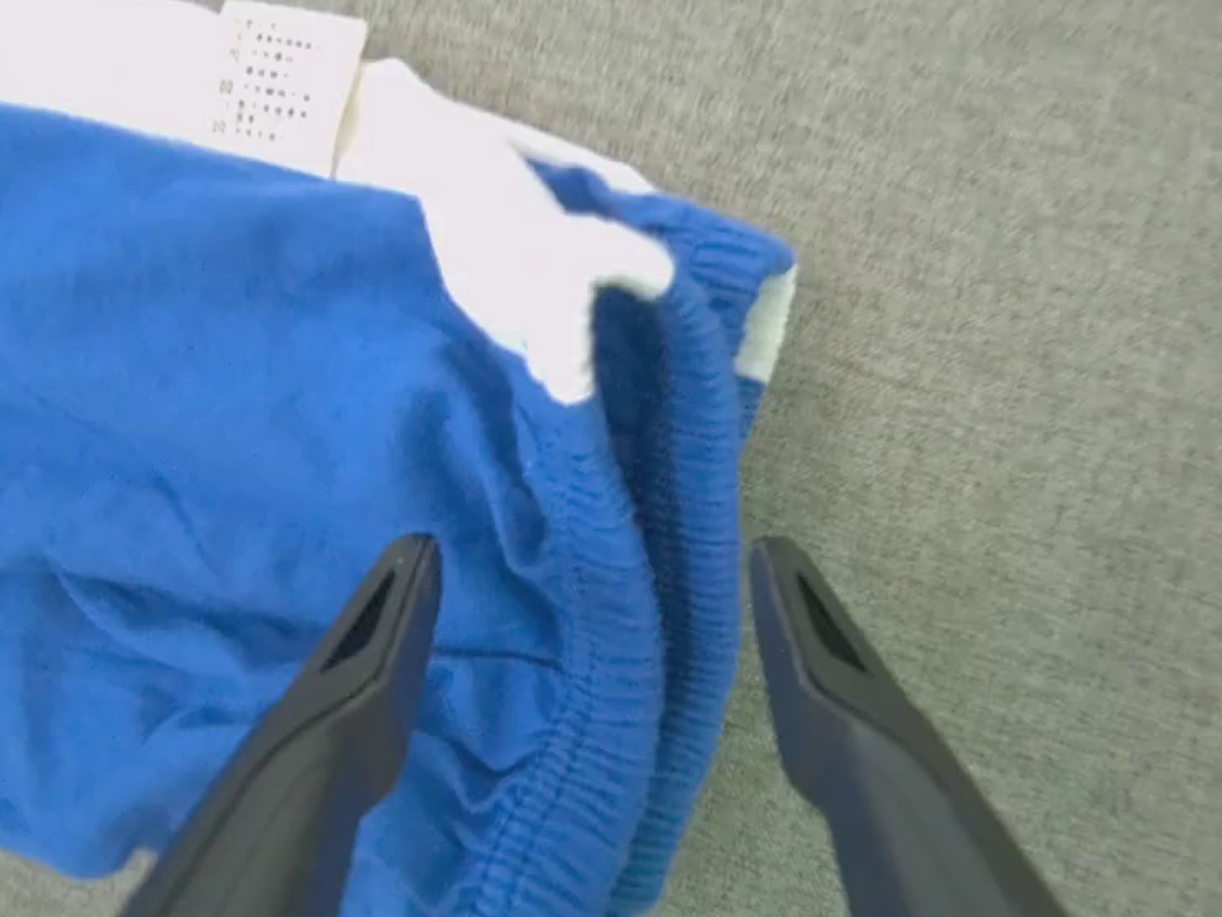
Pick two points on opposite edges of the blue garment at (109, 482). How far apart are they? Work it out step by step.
Physical size ~ 12.0 cm
Edge pixels: (39, 859), (172, 144)
Size in the image = sqrt((172 - 39)**2 + (859 - 144)**2) = 727 px
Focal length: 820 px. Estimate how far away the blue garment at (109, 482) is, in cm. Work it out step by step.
Distance = focal length * physical size / size in the image = 820 * 12.0 / 727 = 13.5 cm
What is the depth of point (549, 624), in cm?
11.7
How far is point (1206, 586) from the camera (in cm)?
13.2
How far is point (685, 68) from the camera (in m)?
0.144
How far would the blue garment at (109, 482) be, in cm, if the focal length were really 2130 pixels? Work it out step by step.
Distance = focal length * physical size / size in the image = 2130 * 12.0 / 727 = 35.2 cm
